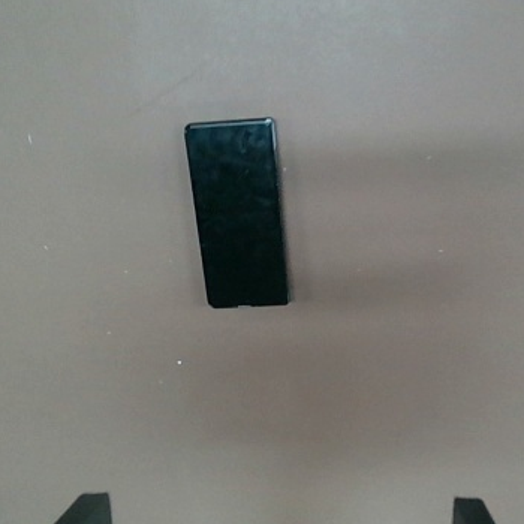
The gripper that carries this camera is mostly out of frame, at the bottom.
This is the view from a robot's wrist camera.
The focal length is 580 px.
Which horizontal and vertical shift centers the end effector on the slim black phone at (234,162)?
6.0 centimetres to the left and 13.4 centimetres up
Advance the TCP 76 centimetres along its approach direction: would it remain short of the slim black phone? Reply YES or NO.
NO
